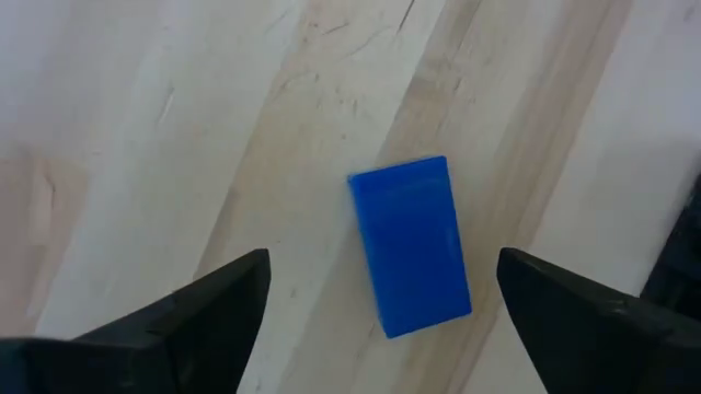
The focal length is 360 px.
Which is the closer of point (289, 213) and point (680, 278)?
point (289, 213)

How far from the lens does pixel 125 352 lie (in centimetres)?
4.7

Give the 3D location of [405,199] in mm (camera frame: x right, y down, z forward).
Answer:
(18, 0, 124)

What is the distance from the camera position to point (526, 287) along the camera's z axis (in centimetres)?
9.0

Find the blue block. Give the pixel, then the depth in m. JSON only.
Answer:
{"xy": [411, 245], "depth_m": 0.126}

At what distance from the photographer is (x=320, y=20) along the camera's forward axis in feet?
0.407

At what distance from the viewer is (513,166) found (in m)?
0.143

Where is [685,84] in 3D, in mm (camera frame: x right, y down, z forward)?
(143, -50, 151)

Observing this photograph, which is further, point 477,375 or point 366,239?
point 477,375

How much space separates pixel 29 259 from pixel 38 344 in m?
0.115

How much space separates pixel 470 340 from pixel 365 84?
0.115m

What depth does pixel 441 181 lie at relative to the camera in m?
0.125

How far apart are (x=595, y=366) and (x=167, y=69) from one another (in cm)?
14.3

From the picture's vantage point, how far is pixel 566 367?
77 mm

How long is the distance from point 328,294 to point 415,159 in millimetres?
63

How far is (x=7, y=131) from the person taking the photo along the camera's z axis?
0.372ft

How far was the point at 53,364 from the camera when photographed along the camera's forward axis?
0.037m
